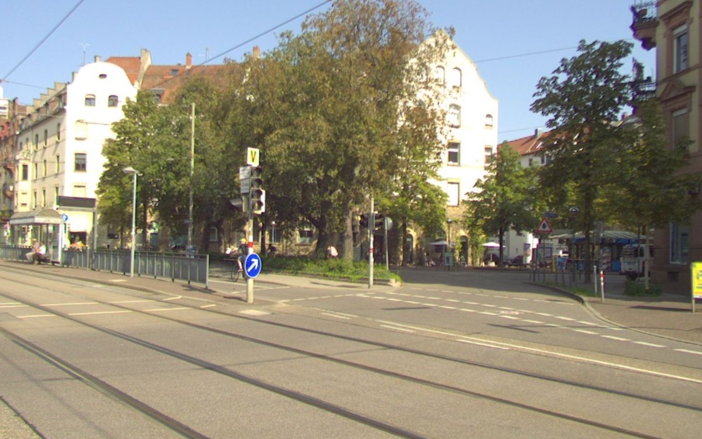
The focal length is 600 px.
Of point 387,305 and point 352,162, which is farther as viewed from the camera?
point 352,162

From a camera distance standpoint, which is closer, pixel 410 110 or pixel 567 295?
pixel 567 295

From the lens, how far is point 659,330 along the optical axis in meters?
12.7

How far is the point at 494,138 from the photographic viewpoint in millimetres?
56577

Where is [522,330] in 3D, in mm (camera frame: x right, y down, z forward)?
(3082, 1950, 11121)

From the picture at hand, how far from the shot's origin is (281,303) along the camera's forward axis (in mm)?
14272

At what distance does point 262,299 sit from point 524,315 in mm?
6304

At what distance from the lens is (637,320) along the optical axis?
14.3 metres

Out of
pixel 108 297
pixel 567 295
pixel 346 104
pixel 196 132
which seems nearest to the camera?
pixel 108 297

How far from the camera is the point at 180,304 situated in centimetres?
1403

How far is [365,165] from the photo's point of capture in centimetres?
2637

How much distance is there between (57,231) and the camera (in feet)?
94.5

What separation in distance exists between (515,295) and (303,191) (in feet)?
50.0

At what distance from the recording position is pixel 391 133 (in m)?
26.7

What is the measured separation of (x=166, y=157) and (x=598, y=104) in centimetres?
2580

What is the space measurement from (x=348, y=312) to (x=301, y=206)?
21.0 m

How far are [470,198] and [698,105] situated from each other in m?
29.6

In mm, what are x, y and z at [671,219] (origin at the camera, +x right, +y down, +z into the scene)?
(10529, -8, 20842)

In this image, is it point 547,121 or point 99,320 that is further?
point 547,121

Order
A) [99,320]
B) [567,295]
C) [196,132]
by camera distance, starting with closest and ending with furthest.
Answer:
1. [99,320]
2. [567,295]
3. [196,132]

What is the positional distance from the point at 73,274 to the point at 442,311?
54.0 ft

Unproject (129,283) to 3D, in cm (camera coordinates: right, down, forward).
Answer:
(-737, 204, 1908)

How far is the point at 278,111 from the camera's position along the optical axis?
1109 inches
